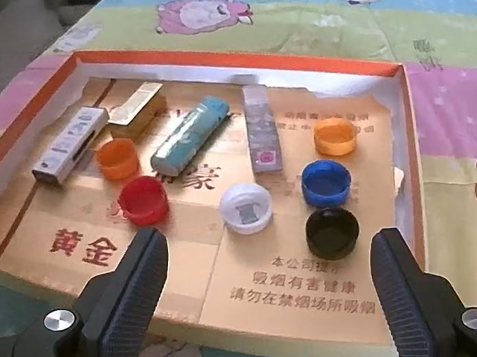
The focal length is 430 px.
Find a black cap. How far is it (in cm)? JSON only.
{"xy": [332, 226], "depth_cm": 23.9}
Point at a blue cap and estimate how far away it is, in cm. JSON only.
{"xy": [327, 180], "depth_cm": 26.7}
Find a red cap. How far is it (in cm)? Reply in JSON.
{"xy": [144, 201], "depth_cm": 25.6}
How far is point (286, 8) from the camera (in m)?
0.489
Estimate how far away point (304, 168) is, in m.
0.264
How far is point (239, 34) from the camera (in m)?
0.445
